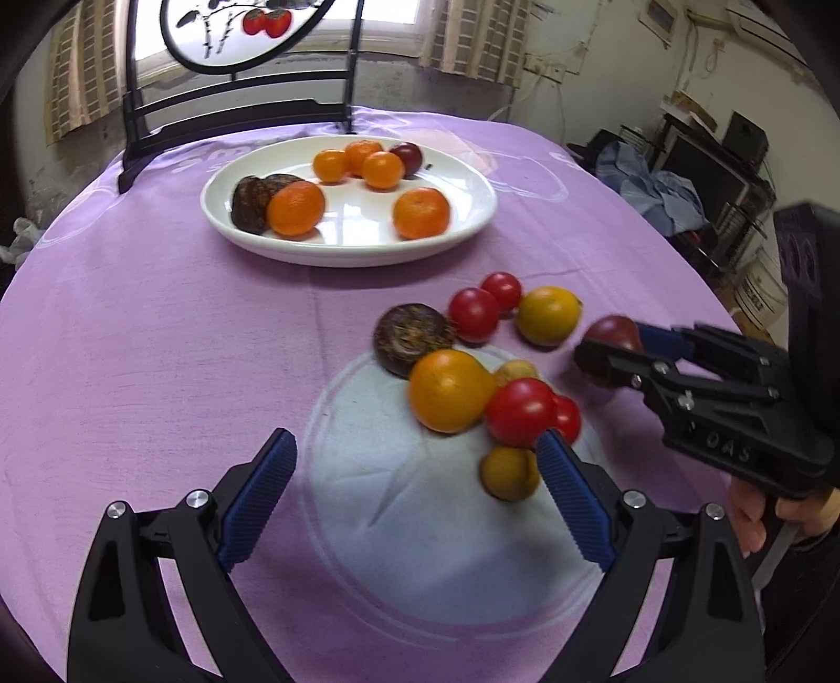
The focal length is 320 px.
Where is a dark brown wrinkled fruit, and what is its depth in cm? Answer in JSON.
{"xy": [412, 330], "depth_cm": 16.1}
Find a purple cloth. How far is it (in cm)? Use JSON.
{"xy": [156, 347], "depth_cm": 14.8}
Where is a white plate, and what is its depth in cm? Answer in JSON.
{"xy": [354, 236], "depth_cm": 22.7}
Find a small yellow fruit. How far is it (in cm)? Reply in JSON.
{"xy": [508, 471], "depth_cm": 12.7}
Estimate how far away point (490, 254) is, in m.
0.251
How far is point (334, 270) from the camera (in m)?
0.207
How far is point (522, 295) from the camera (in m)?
0.198
